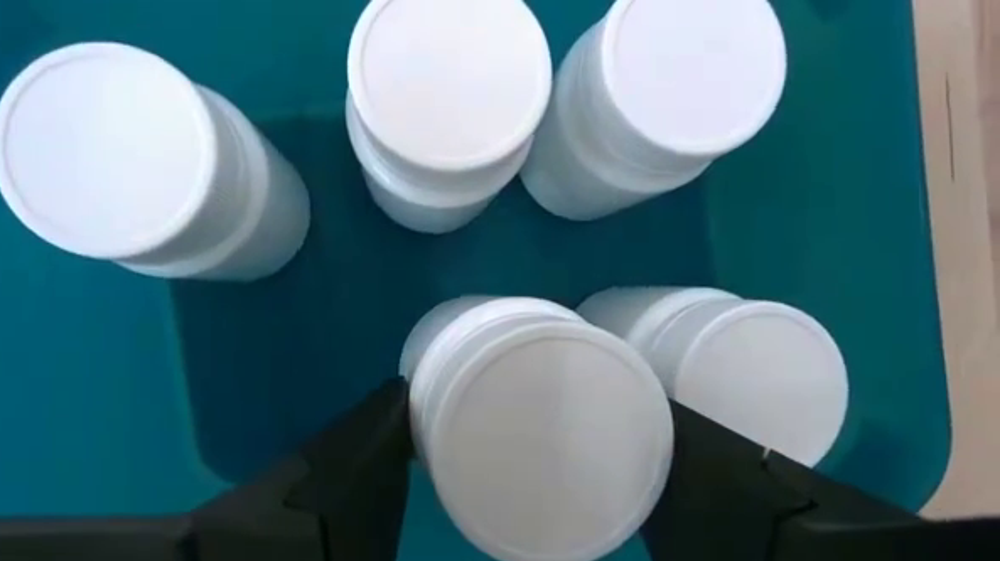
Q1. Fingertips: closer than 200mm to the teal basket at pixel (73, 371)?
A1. Yes

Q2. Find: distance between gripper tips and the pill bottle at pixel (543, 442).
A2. Around 30mm to the pill bottle at pixel (543, 442).

